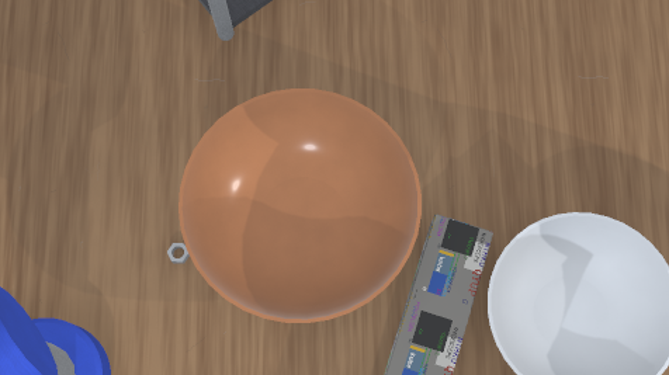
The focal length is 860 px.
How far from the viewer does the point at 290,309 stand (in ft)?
2.260

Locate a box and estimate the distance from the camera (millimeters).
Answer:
(432, 327), 681 millimeters

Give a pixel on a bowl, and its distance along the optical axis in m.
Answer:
(300,205), 0.746 m

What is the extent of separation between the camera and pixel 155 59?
0.787 m

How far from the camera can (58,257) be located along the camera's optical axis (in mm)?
738

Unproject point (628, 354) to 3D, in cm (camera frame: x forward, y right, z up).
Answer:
(70.0, 24.2, -13.8)

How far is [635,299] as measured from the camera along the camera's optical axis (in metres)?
0.714

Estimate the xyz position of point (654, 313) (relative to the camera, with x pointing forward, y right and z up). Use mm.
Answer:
(700, 263, -104)

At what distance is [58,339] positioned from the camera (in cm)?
68.4

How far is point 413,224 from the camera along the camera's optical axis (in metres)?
0.682

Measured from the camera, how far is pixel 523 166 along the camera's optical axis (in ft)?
2.493

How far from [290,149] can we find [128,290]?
18.3cm

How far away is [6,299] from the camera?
1.833 ft
